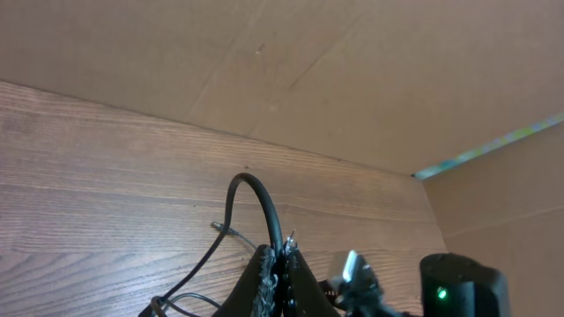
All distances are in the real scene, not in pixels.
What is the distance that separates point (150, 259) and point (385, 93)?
52.9 centimetres

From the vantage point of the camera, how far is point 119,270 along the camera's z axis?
1.332 feet

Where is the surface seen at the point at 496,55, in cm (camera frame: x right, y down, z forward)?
(39.8, -19.4, 52.7)

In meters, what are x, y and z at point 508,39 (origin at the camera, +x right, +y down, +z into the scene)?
(0.395, -0.210, 0.497)

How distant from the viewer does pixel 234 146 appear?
63.1cm

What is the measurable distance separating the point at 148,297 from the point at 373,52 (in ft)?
1.72

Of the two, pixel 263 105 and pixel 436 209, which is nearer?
pixel 263 105

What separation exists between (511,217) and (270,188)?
0.74 m

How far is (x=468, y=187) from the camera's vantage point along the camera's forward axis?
936 mm

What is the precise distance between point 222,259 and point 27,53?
423 mm

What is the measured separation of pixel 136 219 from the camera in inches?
17.69

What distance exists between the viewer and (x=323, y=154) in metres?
0.79

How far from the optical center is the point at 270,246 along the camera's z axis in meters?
0.09

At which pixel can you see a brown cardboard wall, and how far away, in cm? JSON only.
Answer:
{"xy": [353, 71], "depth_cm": 52.3}

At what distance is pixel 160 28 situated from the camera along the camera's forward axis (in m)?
0.40

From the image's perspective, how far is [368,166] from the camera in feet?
2.96

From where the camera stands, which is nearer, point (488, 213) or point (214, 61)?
point (214, 61)

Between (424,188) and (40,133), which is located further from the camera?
(424,188)
